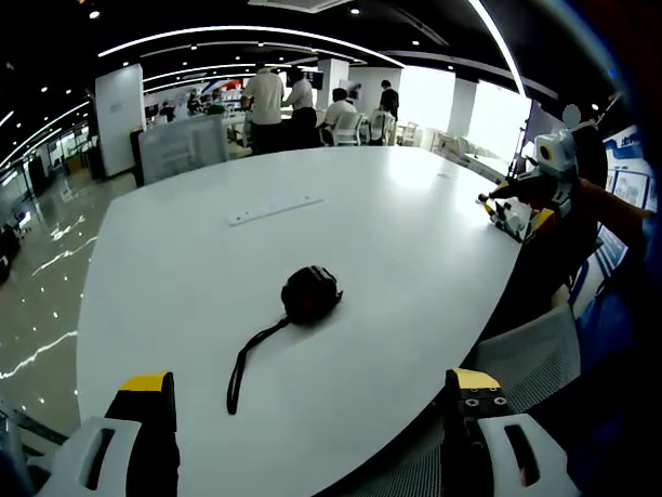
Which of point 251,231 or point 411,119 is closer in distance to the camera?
point 251,231

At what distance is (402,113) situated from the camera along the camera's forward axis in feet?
13.695

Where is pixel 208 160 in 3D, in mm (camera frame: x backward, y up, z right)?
(-971, 447, -603)

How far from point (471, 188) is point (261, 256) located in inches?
42.89

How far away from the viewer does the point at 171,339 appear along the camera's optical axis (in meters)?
0.284

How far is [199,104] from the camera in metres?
4.098

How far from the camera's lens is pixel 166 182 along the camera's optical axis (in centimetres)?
78.3

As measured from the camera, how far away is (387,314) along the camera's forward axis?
373 millimetres

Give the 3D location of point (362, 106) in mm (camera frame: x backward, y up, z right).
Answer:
(-4828, 3472, 813)

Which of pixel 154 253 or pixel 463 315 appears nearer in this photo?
pixel 463 315

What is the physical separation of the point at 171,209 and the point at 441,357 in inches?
31.59

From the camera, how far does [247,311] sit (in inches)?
13.84

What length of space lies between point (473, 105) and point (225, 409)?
479.5 centimetres

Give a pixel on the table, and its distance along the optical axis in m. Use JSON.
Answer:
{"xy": [398, 206], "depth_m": 0.707}

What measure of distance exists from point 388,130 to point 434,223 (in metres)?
3.350

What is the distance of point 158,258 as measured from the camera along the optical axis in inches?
16.61

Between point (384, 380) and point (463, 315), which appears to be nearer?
point (384, 380)

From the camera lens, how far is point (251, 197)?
26.26 inches
